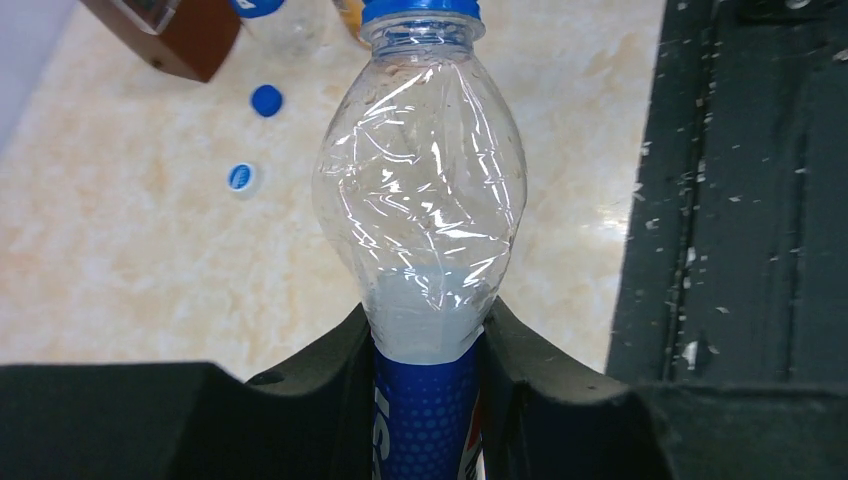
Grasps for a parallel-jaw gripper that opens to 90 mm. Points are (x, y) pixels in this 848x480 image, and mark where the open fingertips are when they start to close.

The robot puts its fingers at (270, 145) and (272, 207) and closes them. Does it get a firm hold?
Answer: No

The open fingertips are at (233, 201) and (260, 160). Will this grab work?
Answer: Yes

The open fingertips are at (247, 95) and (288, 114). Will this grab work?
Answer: Yes

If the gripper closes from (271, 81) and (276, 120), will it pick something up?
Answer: No

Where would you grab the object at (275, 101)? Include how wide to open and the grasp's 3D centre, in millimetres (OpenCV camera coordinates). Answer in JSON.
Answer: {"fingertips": [[247, 103], [292, 97]], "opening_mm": 51, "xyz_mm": [-160, -139, 427]}

